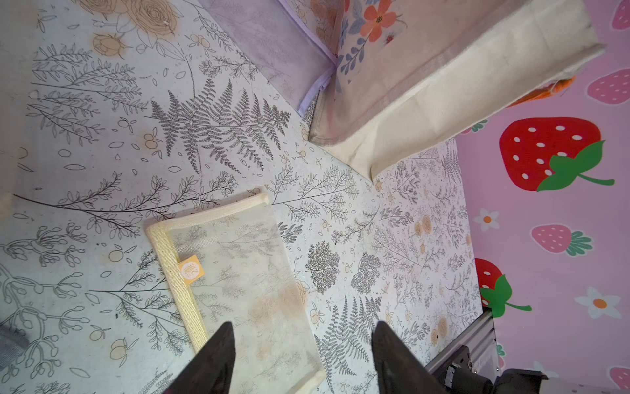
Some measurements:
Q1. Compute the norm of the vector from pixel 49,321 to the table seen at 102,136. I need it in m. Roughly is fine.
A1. Approximately 0.13 meters.

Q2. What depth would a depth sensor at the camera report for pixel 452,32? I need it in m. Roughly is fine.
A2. Approximately 0.19 meters.

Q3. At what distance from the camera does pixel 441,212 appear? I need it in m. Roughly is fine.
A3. Approximately 0.52 meters.

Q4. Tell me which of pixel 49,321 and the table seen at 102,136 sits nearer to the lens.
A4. Pixel 49,321.

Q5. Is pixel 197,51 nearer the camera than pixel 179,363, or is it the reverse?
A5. Pixel 179,363.

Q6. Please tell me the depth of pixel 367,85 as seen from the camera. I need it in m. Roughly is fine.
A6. Approximately 0.25 meters.

